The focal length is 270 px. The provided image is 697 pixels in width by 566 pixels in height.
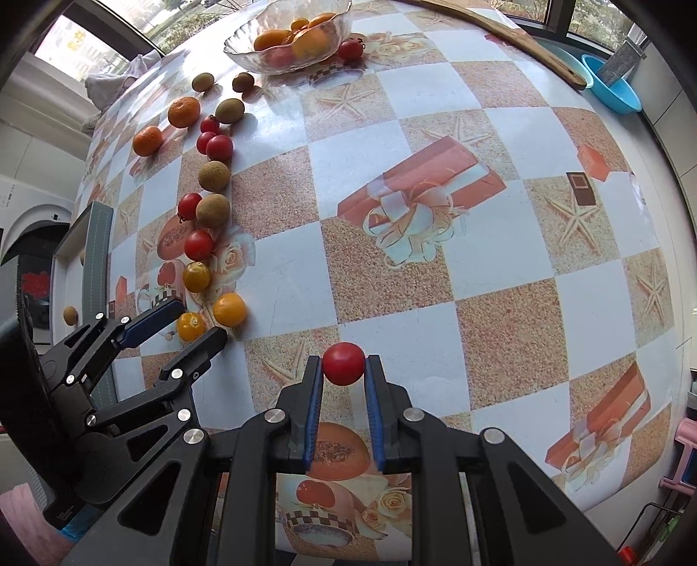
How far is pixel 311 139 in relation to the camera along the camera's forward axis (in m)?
0.167

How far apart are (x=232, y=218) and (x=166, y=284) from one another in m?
0.084

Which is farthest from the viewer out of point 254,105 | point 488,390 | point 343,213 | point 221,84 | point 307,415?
point 221,84

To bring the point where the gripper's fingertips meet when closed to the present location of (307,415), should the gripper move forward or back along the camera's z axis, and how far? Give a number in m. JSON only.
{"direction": "back", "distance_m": 0.051}

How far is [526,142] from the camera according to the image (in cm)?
12.7

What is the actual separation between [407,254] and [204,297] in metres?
0.143

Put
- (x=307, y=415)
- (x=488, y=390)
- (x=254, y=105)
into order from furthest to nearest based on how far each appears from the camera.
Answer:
(x=254, y=105), (x=488, y=390), (x=307, y=415)

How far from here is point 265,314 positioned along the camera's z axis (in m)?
0.163

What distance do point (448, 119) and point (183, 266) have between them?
0.745 feet

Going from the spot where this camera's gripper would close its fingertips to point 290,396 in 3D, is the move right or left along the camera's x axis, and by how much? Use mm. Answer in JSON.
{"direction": "left", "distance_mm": 20}

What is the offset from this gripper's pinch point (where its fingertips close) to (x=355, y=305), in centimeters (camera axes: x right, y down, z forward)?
(0.6, -3.2, 2.0)

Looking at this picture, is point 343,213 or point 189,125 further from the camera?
point 189,125

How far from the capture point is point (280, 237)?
16.5 cm

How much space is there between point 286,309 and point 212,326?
0.204 ft

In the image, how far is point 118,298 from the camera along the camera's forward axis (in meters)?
0.214

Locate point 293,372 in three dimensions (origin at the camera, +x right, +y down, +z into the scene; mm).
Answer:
(-29, 45, 155)

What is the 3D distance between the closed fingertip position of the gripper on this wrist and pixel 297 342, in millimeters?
40

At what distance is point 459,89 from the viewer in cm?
14.2

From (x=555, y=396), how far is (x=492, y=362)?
0.163 ft

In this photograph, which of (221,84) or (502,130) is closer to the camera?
(502,130)

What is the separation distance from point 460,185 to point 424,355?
0.102 meters

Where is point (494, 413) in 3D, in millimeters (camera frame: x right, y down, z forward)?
(85, 65, 122)

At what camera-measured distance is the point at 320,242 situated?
6.20 inches

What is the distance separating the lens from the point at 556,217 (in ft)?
0.394

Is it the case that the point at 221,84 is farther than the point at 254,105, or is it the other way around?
the point at 221,84

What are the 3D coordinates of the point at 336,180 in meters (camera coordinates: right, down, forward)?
(-0.004, -0.075, 0.159)

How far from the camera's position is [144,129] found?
198 mm
